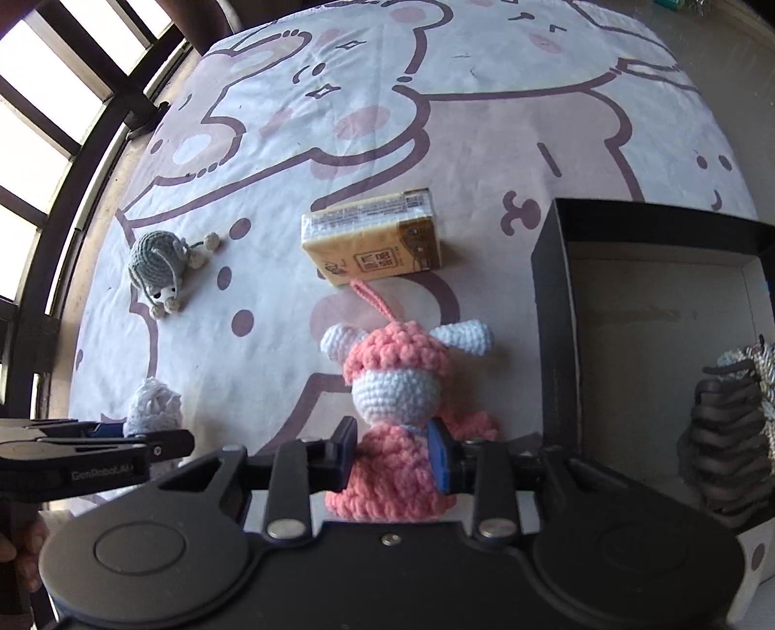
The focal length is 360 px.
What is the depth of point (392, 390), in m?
0.137
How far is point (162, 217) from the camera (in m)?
0.305
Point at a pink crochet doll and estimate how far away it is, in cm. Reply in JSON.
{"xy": [396, 368], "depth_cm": 14.1}
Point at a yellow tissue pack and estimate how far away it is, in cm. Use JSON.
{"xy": [380, 237], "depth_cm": 18.7}
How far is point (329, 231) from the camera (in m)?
0.189
